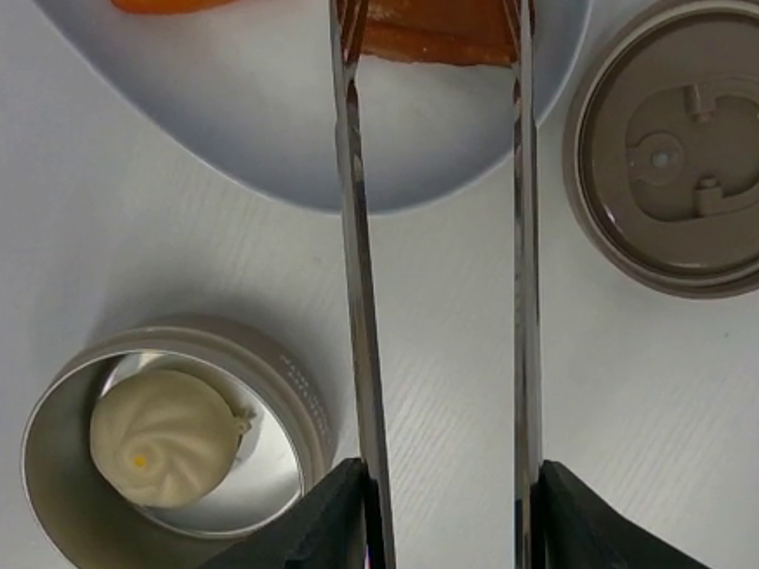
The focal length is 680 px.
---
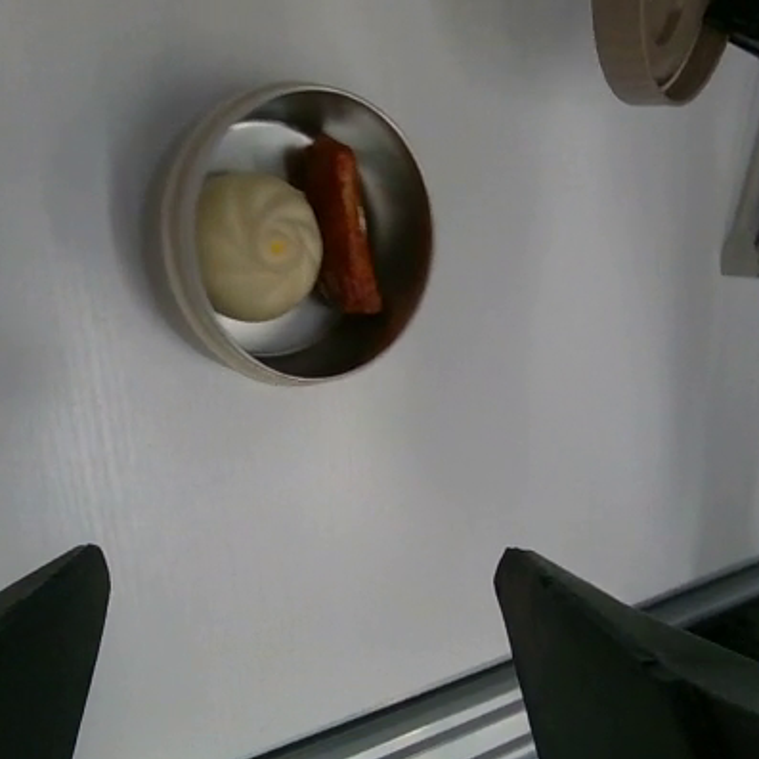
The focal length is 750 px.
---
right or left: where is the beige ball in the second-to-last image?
Left.
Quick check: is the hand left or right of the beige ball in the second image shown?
Right.
